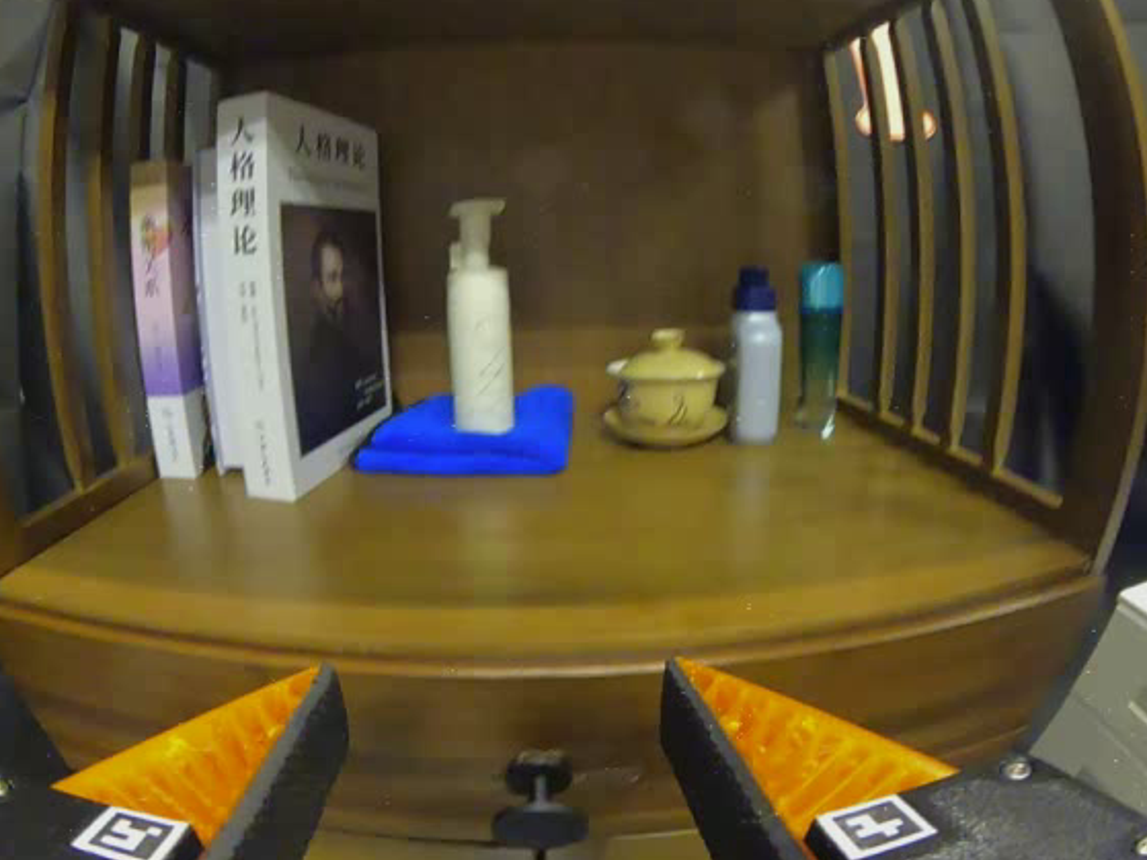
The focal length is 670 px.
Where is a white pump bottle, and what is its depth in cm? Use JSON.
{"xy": [481, 323], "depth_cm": 45.4}
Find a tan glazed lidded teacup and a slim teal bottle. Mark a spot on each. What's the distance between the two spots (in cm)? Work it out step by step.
Tan glazed lidded teacup: pixel (667, 388), depth ~ 43.8 cm
Slim teal bottle: pixel (819, 343), depth ~ 46.1 cm
Difference in the image plane ~ 13.4 cm
Depth difference = 46.1 - 43.8 = 2.3 cm
Straight-line distance = sqrt(difference in the image plane**2 + depth difference**2) = sqrt(13.4**2 + 2.3**2) = 13.6 cm
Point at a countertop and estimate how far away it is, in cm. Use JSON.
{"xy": [557, 538], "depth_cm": 32.8}
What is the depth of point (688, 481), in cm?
39.4
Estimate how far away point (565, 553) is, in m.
0.310
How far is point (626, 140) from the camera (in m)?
0.523
